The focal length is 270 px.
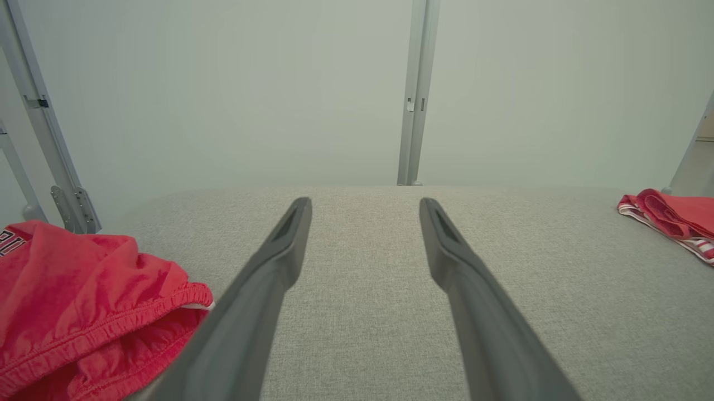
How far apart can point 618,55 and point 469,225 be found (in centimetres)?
83.9

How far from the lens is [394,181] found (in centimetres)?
87.7

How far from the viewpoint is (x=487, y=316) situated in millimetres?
63

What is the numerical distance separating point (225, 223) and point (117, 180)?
2.279 feet

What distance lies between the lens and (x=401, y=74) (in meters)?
0.748

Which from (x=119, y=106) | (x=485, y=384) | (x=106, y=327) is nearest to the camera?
(x=485, y=384)

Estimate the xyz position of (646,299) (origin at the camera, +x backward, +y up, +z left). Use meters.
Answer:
(-0.281, -0.118, -0.317)

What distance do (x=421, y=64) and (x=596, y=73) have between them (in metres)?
0.537

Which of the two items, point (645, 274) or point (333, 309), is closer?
point (333, 309)

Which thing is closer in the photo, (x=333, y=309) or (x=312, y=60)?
(x=333, y=309)

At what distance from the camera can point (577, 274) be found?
0.311 m

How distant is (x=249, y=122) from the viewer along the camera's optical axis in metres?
0.770

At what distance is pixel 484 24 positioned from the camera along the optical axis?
71.6 centimetres

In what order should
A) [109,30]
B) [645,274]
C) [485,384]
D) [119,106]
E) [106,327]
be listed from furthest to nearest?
[119,106] > [109,30] > [645,274] > [106,327] > [485,384]

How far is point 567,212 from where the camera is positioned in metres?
0.449

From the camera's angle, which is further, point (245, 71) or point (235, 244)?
point (245, 71)

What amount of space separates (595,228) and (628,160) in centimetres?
77.9

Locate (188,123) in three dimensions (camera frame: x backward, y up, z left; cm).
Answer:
(-76.1, 19.4, 47.4)

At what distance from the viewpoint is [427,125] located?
0.819m

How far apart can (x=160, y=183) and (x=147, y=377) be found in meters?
0.788

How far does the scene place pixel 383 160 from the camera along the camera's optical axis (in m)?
0.843

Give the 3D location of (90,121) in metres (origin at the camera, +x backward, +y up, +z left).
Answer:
(-0.739, 0.201, 0.753)

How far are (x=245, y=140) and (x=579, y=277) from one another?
2.616ft
